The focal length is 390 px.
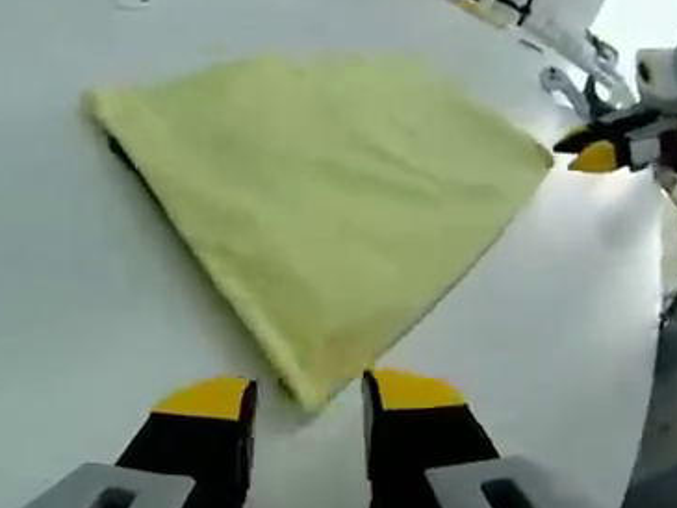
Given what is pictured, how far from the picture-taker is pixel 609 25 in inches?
143.61

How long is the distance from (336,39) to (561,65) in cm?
120.6

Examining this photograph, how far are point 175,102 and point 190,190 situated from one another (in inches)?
3.15

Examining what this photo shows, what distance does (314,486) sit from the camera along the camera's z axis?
12.2 cm

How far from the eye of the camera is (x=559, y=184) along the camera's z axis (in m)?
0.367

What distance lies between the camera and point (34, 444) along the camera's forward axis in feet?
0.297

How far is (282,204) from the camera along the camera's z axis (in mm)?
196

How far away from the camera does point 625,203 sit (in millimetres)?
437

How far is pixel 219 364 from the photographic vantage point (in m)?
0.139

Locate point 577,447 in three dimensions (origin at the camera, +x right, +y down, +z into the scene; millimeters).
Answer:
(132, 110, 167)

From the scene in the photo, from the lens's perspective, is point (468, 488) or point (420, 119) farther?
point (420, 119)

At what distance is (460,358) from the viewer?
18.1 centimetres

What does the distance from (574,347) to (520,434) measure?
85mm

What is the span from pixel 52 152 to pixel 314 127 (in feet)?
0.546

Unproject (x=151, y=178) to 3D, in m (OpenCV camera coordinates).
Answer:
(-0.090, -0.035, 0.172)

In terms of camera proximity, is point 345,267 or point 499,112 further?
point 499,112

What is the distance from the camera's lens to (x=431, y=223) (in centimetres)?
23.6

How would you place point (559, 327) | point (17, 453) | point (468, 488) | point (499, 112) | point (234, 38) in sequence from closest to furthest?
1. point (468, 488)
2. point (17, 453)
3. point (559, 327)
4. point (234, 38)
5. point (499, 112)

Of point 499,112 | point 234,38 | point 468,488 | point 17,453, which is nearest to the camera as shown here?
point 468,488

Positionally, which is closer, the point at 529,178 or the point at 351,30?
the point at 529,178

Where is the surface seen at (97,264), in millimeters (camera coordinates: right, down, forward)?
(-99, 7, 142)

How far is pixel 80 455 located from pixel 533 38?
2.025 meters

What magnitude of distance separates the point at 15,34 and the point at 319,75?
0.935 feet
